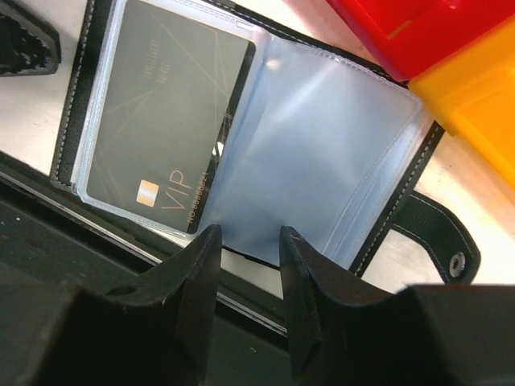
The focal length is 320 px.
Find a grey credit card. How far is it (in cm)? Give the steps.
Position in the image: (179, 72)
Edges: (130, 212), (193, 21)
Apparent span = √((193 - 130)² + (212 - 21)²) = 201 px
Real span ≈ 8.6 cm
Distance = focal length × real span / apparent span = 320 × 8.6 / 201 = 13.7 cm
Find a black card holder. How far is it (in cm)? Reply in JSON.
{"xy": [442, 235], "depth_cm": 13.6}
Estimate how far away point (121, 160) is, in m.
0.14
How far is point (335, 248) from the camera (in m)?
0.15
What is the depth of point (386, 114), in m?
0.13
